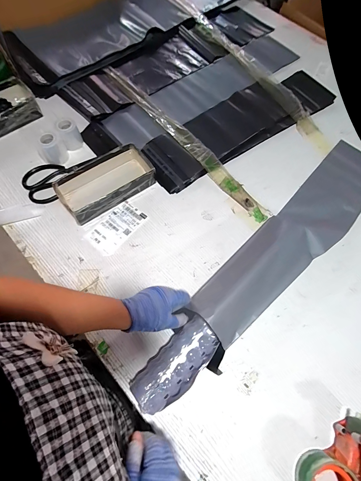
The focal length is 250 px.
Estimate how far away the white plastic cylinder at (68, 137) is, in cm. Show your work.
Edge pixels: (62, 120), (77, 150)
Physical size ≈ 8.8 cm
Apparent size = sqrt((77 - 62)^2 + (150 - 120)^2) = 34 px
Distance = focal length * physical size / apparent size = 250 * 8.8 / 34 = 64.7 cm
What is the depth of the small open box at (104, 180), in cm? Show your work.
Edge pixels: (64, 207), (147, 159)
Physical size ≈ 22.9 cm
Apparent size = sqrt((147 - 64)^2 + (207 - 159)^2) = 96 px
Distance = focal length * physical size / apparent size = 250 * 22.9 / 96 = 59.6 cm
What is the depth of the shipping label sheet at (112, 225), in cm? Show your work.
Edge pixels: (94, 247), (135, 207)
Physical size ≈ 13.3 cm
Apparent size = sqrt((135 - 94)^2 + (247 - 207)^2) = 57 px
Distance = focal length * physical size / apparent size = 250 * 13.3 / 57 = 58.3 cm
